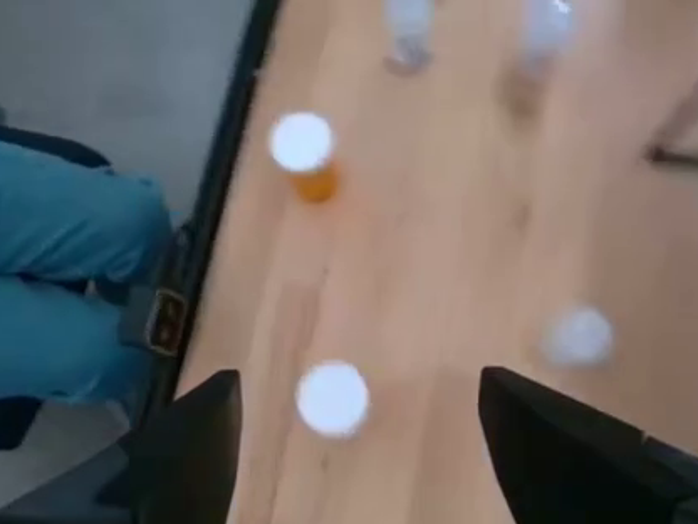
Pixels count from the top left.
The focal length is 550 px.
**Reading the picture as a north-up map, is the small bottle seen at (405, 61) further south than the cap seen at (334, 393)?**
no

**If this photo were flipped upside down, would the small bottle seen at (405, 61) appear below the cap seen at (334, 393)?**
yes

